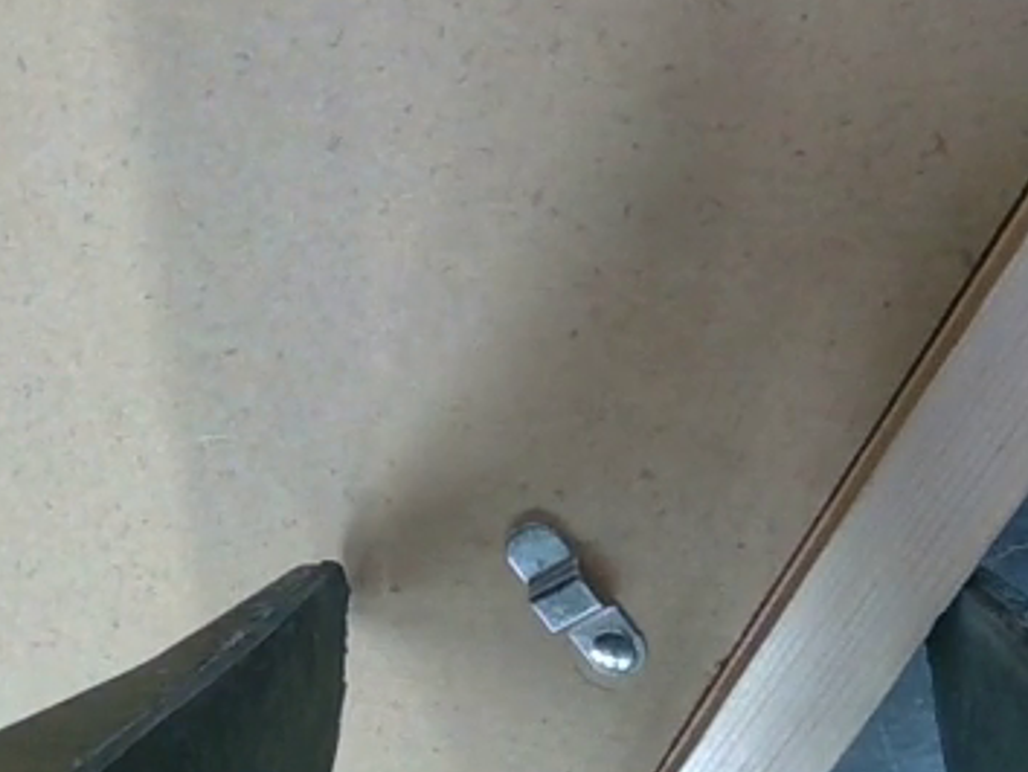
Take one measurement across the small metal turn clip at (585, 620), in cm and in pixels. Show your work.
Physical size ~ 2.3 cm
Opposite edges: (514, 530), (627, 674)
Size in the image = sqrt((627 - 514)**2 + (674 - 530)**2) = 183 px
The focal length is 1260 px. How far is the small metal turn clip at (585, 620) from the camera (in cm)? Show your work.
Distance = focal length * physical size / size in the image = 1260 * 2.3 / 183 = 15.8 cm
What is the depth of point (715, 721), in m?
0.149
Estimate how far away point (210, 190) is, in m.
0.141
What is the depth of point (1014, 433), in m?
0.131
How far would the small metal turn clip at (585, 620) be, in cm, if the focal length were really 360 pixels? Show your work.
Distance = focal length * physical size / size in the image = 360 * 2.3 / 183 = 4.5 cm
